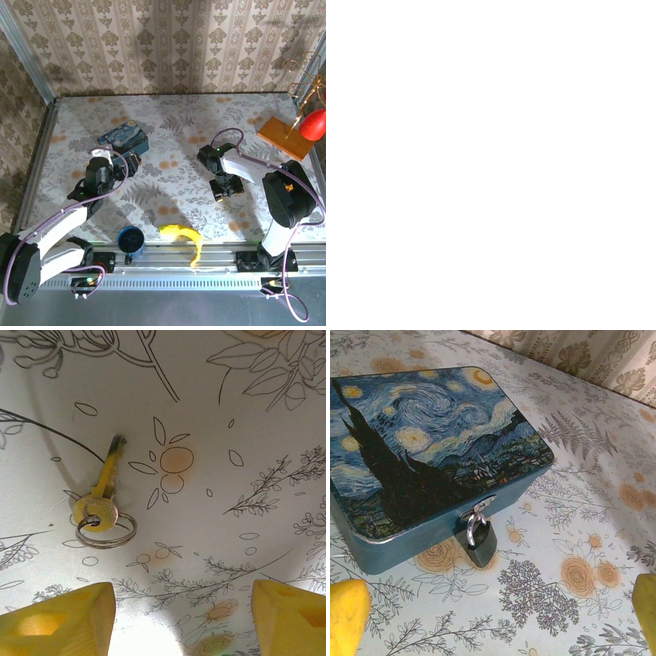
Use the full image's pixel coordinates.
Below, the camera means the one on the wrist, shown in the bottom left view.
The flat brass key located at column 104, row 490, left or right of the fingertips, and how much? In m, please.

left: 0.029 metres

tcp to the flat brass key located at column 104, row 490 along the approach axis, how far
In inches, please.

approx. 0.7 inches

